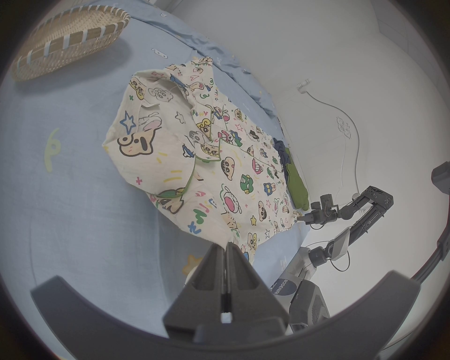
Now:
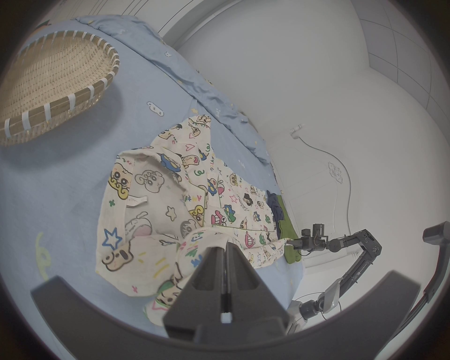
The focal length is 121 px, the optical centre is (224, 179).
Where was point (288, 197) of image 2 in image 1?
[296, 151]
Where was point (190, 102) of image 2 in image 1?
[190, 52]
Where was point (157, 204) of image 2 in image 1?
[167, 109]
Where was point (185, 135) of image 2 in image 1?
[189, 70]
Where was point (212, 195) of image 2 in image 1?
[218, 118]
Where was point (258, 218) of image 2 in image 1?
[265, 155]
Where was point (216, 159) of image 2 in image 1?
[220, 93]
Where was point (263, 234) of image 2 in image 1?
[271, 169]
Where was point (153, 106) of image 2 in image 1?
[157, 51]
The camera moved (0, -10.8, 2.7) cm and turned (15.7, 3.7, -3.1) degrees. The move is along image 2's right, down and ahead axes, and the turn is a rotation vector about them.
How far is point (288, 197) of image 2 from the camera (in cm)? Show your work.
In image 1: (296, 151)
Lens distortion: too large to triangulate
Estimated depth ≈ 107.3 cm
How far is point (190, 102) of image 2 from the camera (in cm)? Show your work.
In image 1: (190, 52)
Lens distortion: too large to triangulate
Estimated depth ≈ 43.3 cm
